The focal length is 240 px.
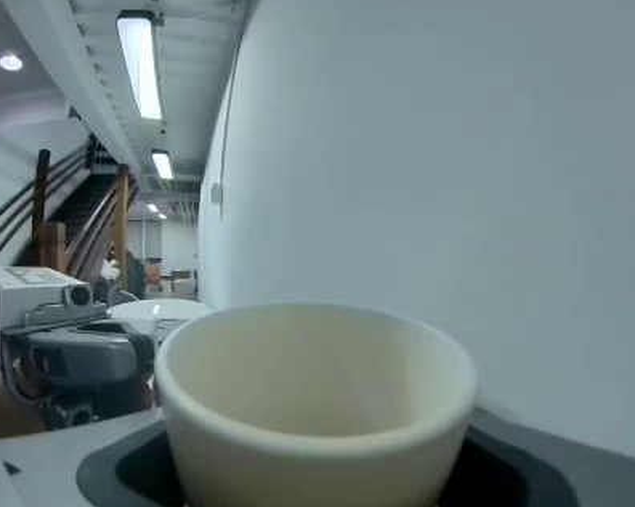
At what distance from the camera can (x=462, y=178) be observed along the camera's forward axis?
162mm

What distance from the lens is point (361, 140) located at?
0.263m

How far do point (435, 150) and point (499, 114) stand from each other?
2.22 inches

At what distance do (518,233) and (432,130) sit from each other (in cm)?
10.8

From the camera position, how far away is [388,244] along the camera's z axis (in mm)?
228

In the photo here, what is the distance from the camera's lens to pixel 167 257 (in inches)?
164.01

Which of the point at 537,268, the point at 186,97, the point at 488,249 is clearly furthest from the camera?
the point at 186,97

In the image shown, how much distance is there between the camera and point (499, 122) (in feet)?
0.441

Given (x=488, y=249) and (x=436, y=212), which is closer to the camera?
(x=488, y=249)

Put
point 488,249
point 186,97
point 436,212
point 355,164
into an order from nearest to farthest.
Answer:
point 488,249
point 436,212
point 355,164
point 186,97

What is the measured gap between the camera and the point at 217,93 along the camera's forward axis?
6.840 feet

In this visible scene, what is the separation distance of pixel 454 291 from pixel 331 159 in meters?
0.227

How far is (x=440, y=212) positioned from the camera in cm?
18.0

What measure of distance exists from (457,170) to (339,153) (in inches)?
6.59

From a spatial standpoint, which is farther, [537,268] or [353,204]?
[353,204]

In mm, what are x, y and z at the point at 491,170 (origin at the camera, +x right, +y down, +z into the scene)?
(116, -59, 143)

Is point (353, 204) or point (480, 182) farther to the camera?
point (353, 204)

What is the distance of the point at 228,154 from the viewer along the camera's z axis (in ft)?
3.374

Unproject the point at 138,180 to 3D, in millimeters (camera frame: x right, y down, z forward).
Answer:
(-3104, -1380, 3681)

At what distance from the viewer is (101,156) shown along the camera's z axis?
3118mm

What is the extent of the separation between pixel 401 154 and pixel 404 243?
0.267 ft

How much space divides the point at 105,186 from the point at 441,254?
481.7cm

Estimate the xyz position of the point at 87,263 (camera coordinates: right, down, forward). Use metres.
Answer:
(-2.785, 0.022, 2.281)
